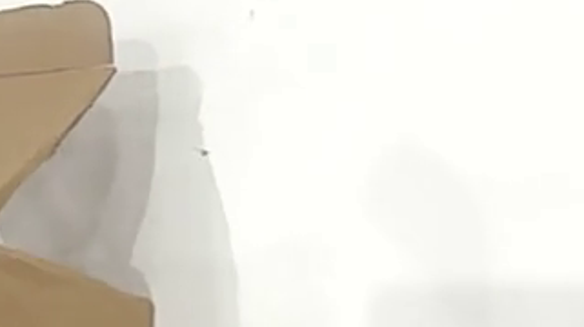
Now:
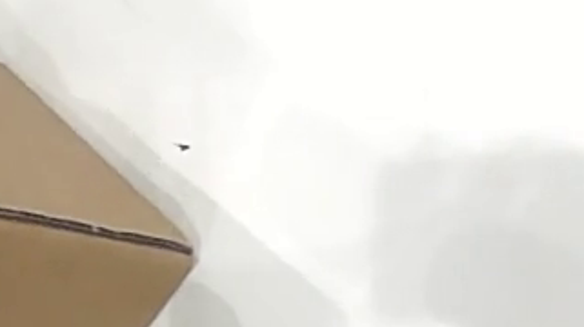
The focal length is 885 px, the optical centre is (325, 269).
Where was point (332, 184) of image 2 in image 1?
[323, 254]
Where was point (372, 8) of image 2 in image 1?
[359, 121]
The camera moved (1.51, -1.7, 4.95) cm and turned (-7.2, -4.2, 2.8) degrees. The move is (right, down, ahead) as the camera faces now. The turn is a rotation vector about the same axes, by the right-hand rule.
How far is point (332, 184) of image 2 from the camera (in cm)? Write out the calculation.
Same point in image 1: (323, 254)
Lens distortion: small
Without the rotation = (323, 254) rotated by (7.2, 4.2, -2.8) degrees = (385, 140)
Shift in x = 385 - 332 = 53 px
Pixels from centre = 385 - 325 = 60 px
Depth = (focal length · move right - pixels from centre · move ahead) / shift = (885 · 1.51 - 60 · 4.95) / 53 = (1336.35 - 297) / 53 = 1039.35 / 53 = 19.6 cm
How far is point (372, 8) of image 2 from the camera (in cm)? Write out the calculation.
Same point in image 1: (359, 121)
Lens distortion: small
Without the rotation = (359, 121) rotated by (7.2, 4.2, -2.8) degrees = (416, -1)
Shift in x = 416 - 372 = 44 px
Pixels from centre = 416 - 325 = 91 px
Depth = (focal length · move right - pixels from centre · move ahead) / shift = (885 · 1.51 - 91 · 4.95) / 44 = (1336.35 - 450.45) / 44 = 885.9 / 44 = 20.1 cm
